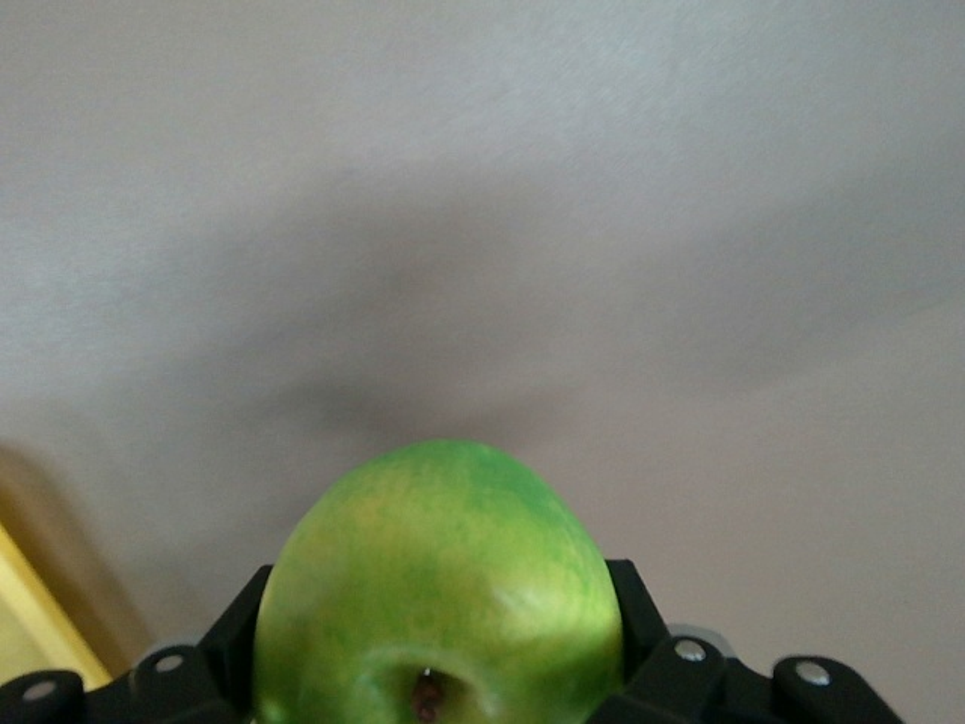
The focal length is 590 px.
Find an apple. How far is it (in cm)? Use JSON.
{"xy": [441, 592], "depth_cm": 10.7}
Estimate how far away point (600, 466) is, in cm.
31.7
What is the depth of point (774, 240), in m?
0.275
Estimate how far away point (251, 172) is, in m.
0.264
